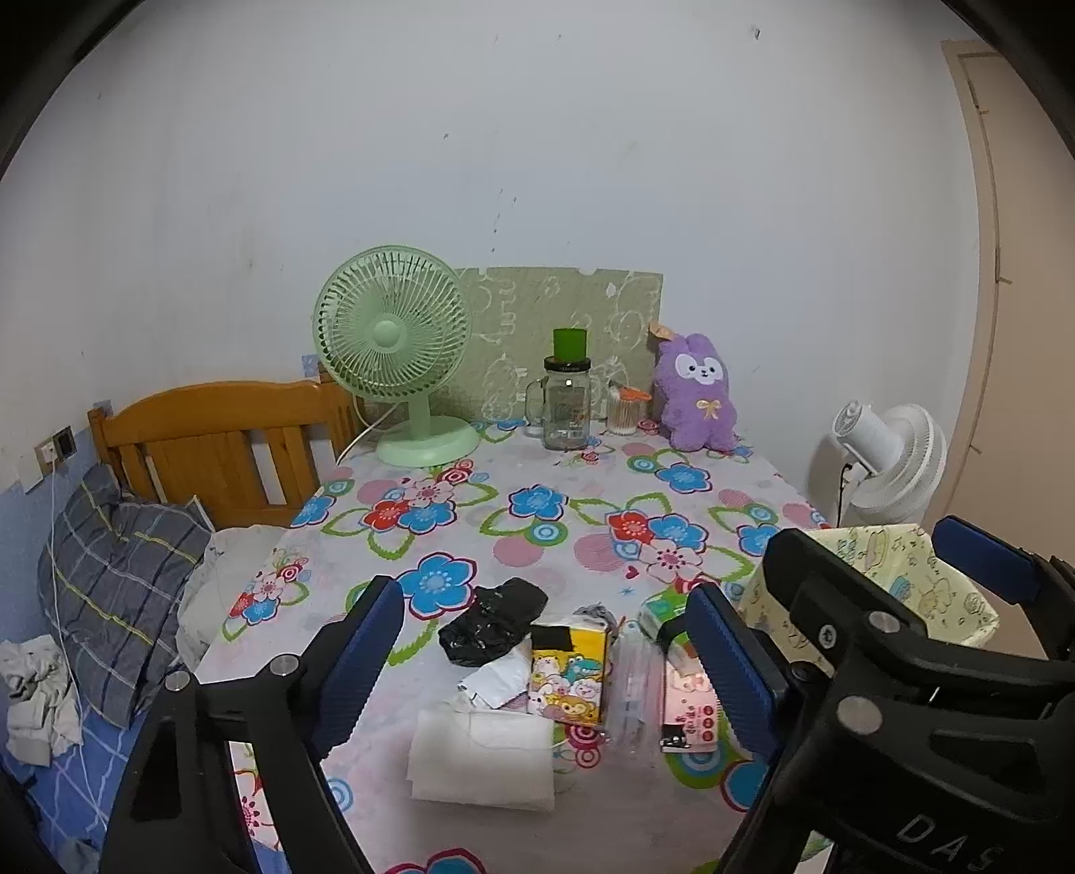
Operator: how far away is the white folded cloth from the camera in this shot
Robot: 21.6 cm
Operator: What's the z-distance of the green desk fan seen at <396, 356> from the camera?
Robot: 48.4 cm
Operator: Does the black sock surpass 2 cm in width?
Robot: yep
